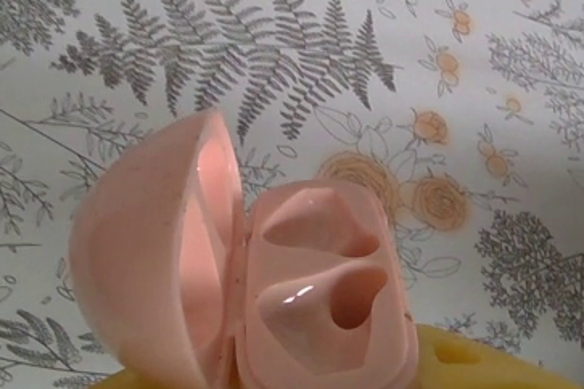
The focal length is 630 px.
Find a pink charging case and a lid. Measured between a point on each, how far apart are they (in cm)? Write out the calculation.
Pink charging case: pixel (277, 306), depth ≈ 7.3 cm
Lid: pixel (160, 221), depth ≈ 6.4 cm
Offset in the image plane ≈ 1.6 cm
Depth offset = 7.3 - 6.4 = 0.9 cm
Straight-line distance = √(offset in the image plane² + depth offset²) = √(1.6² + 0.9²) = 1.8 cm
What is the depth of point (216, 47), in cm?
28.7
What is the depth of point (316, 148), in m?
0.28
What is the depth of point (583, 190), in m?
0.33
